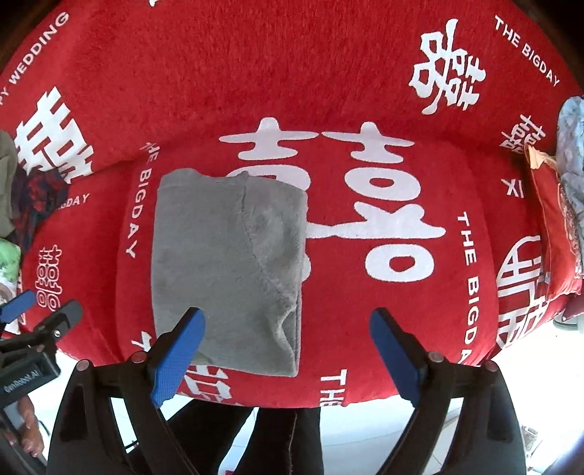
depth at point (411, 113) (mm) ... 330
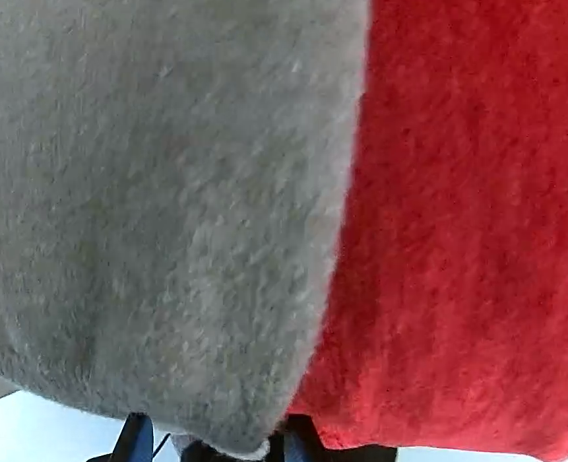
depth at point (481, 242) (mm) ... 83
